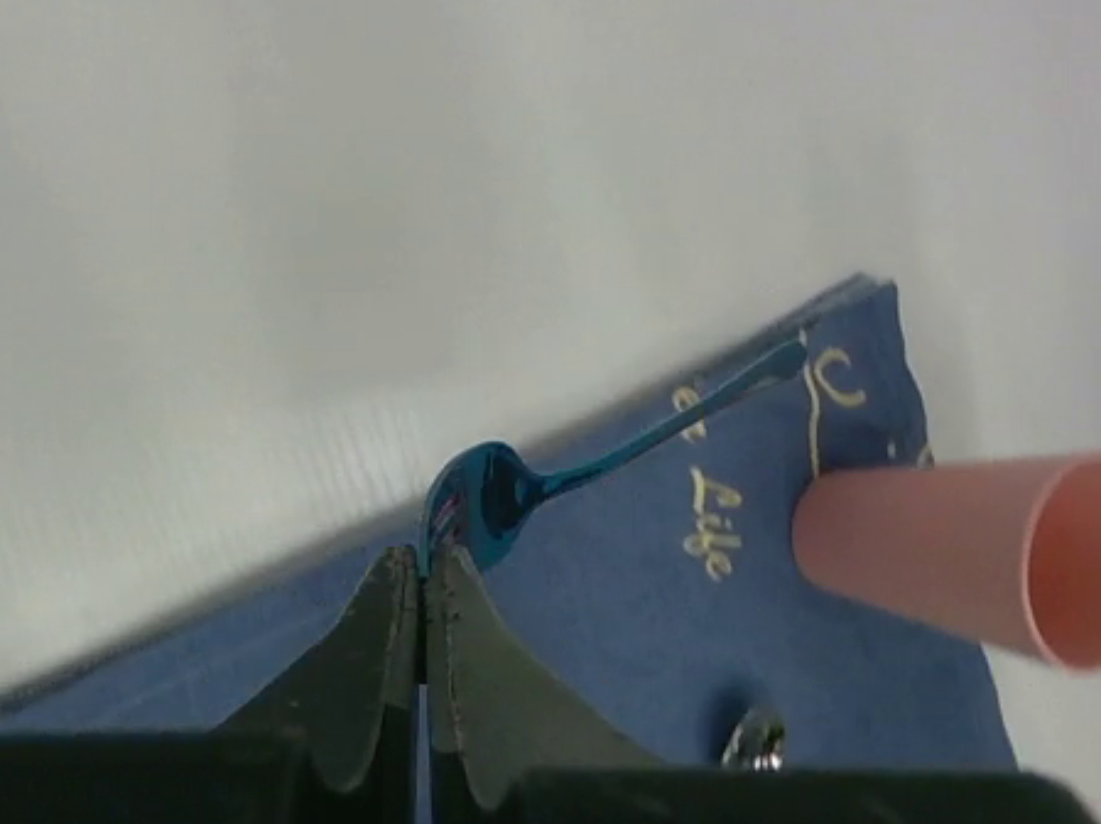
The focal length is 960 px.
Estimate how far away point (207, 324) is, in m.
0.349
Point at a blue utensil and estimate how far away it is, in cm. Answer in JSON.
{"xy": [484, 496], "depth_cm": 16.9}
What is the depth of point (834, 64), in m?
0.484
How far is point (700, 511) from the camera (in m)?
0.441
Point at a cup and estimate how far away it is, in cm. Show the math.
Location: (1072, 572)
Endpoints: (974, 462), (974, 638)
Size in the image = 638 - 462 = 176 px
Actual size ~ 7.2 cm
Depth = focal length * actual size / size in the image = 960 * 7.2 / 176 = 39.3 cm
